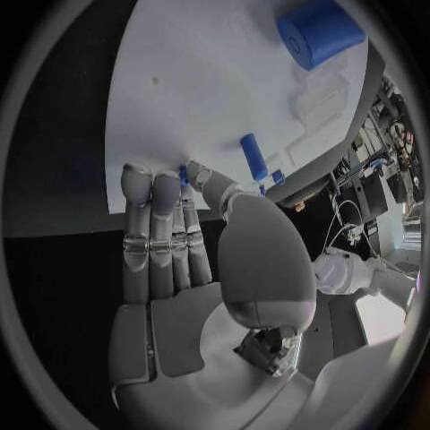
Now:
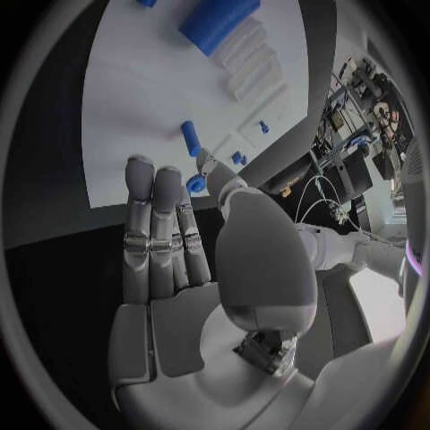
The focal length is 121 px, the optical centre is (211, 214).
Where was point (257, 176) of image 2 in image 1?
[281, 191]
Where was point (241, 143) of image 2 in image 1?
[283, 161]
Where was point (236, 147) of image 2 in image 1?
[278, 165]
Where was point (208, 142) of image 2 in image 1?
hidden
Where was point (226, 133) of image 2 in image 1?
[276, 150]
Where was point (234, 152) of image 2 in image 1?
[275, 170]
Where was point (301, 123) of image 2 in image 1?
[337, 146]
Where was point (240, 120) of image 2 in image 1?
[293, 139]
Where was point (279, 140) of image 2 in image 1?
[315, 160]
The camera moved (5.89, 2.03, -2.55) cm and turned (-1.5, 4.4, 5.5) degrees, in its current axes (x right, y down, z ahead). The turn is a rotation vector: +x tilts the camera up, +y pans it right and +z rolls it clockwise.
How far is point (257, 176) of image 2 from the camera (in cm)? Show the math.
Same point in image 1: (281, 191)
Lens distortion: too large to triangulate
Estimated depth ≈ 52.9 cm
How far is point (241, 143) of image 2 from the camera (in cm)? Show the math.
Same point in image 1: (283, 161)
Lens distortion: too large to triangulate
Estimated depth ≈ 24.5 cm
